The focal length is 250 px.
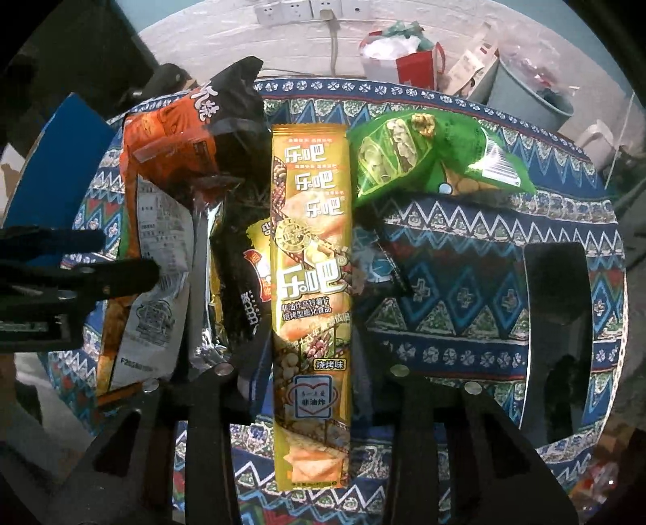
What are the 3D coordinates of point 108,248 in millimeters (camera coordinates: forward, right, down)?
(193, -210, -14)

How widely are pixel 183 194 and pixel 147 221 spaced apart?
61mm

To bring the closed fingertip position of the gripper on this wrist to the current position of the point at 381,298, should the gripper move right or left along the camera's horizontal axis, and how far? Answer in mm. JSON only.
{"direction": "right", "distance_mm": 43}

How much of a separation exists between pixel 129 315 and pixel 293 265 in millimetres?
96

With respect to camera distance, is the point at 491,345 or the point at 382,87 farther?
the point at 382,87

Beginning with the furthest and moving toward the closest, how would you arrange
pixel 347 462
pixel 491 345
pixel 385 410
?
1. pixel 491 345
2. pixel 347 462
3. pixel 385 410

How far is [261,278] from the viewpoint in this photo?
14.4cm

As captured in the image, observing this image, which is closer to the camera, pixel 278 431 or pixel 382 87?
pixel 278 431

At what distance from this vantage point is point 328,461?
96mm

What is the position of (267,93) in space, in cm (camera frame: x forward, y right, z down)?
(19.4, -4.2, -15.8)

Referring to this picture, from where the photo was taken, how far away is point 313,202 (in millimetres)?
115

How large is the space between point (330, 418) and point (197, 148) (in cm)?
17.1

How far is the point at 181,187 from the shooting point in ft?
0.55

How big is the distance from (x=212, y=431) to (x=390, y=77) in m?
0.62

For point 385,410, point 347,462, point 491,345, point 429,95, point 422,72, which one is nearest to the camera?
point 385,410

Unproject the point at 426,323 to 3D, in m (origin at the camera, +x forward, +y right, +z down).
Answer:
(0.146, 0.074, 0.040)

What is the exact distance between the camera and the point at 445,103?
0.16m

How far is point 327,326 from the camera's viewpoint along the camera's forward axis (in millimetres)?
108

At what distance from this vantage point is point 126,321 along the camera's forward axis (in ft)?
0.35

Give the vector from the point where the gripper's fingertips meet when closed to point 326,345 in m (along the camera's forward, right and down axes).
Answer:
(-0.023, 0.005, 0.001)

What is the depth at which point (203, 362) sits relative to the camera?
0.14 meters

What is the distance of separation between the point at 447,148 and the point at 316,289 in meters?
0.10

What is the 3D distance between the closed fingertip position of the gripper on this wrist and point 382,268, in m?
0.05

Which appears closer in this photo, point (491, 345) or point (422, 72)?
point (491, 345)

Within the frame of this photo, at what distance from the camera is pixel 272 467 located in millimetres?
123

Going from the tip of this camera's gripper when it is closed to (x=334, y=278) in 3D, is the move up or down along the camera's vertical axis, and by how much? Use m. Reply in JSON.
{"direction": "up", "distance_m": 0.029}

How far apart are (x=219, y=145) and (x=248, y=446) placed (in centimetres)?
19.9
